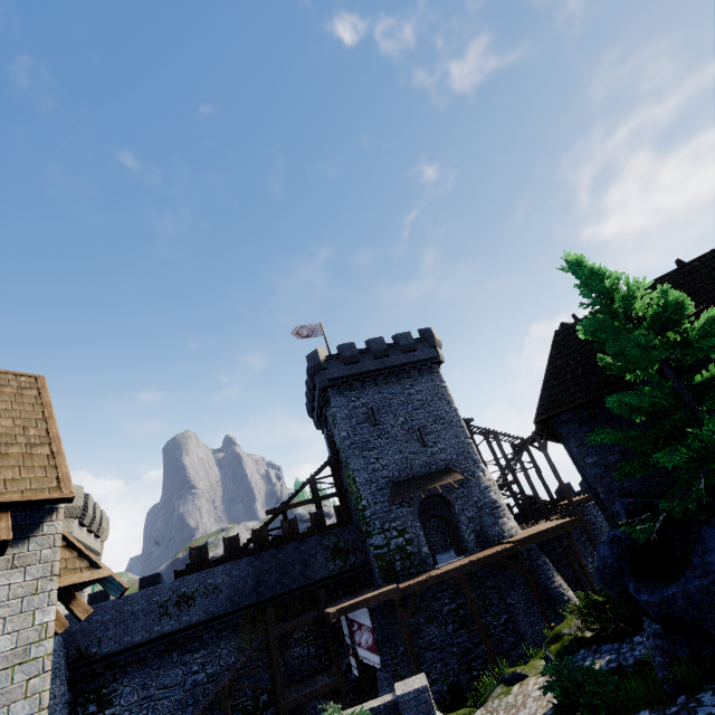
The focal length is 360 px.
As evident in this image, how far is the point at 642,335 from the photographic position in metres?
8.36

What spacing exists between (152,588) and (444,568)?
1752 centimetres

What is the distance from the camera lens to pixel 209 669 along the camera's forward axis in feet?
67.1

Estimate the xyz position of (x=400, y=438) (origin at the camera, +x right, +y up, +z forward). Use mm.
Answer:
(3250, -6121, 27016)

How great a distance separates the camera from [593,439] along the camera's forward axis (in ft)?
30.7

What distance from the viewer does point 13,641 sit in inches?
178

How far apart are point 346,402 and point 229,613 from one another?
15.2 metres

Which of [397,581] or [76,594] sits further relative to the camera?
[397,581]

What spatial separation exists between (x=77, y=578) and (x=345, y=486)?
24376mm

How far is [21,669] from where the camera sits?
14.7ft

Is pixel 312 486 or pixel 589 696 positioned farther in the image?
pixel 312 486

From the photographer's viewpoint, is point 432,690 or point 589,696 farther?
point 432,690

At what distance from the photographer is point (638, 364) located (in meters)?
8.52

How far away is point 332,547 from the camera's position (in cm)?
2450

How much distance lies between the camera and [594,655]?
12938 millimetres

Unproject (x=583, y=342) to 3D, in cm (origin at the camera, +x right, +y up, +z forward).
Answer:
(831, 55, 1312)

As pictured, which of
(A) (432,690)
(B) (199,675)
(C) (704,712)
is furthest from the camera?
(B) (199,675)

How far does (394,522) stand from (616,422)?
1653cm

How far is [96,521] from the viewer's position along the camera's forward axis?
25.1 metres

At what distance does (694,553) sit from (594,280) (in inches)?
262

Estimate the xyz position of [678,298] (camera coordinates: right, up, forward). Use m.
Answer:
(7.69, 1.40, 8.56)

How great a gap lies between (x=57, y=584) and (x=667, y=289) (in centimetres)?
1339

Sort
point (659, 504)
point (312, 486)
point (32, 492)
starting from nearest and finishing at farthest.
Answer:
point (32, 492) → point (659, 504) → point (312, 486)
